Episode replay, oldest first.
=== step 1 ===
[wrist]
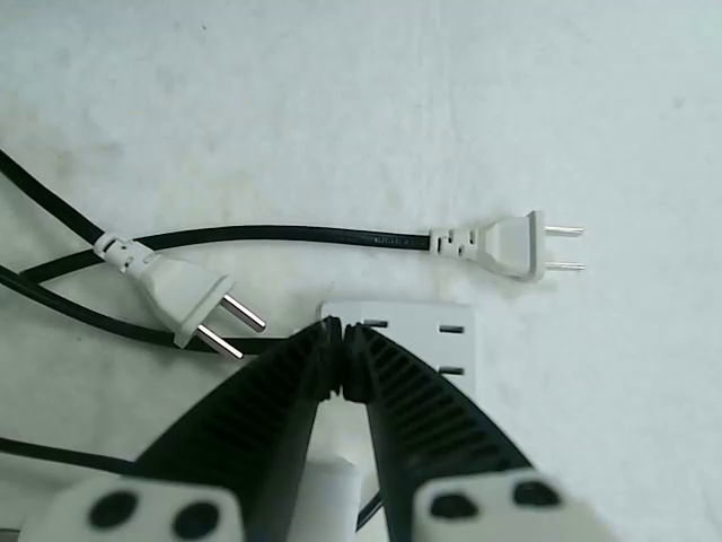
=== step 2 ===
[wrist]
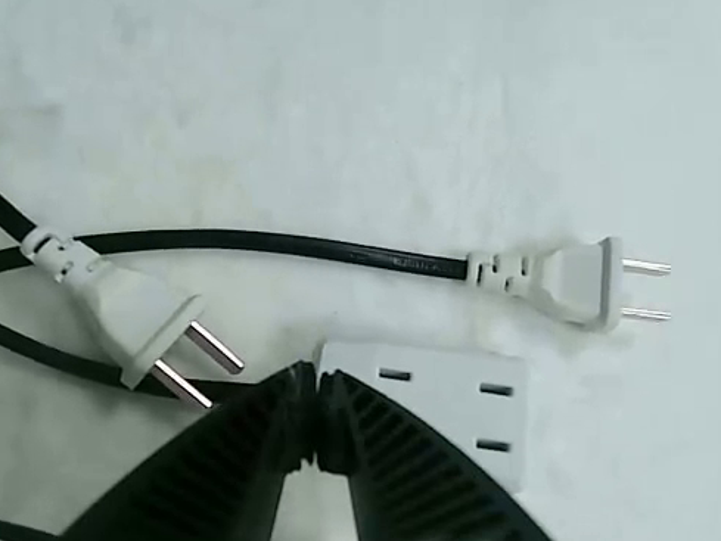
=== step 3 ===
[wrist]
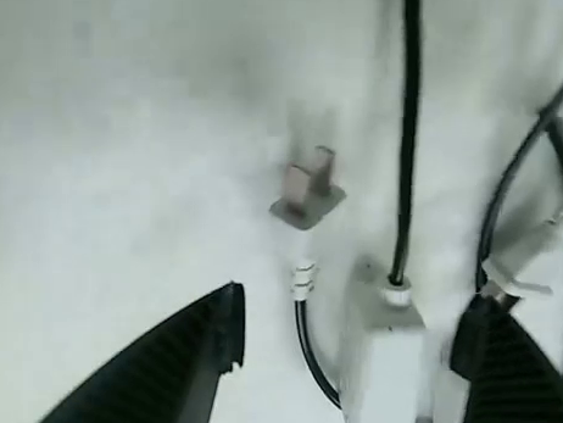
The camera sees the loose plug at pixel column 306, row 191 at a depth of 16.2 centimeters.
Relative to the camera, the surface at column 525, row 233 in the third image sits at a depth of 19.2 centimeters.
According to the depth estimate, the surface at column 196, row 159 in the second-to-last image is 17.1 centimeters from the camera.
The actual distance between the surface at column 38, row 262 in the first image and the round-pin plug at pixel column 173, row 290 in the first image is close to 4.8 centimeters.
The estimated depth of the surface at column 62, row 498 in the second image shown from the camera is 14.1 centimeters.
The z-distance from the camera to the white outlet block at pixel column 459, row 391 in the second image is 14.7 centimeters.
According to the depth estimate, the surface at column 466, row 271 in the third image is 19.4 centimeters from the camera.
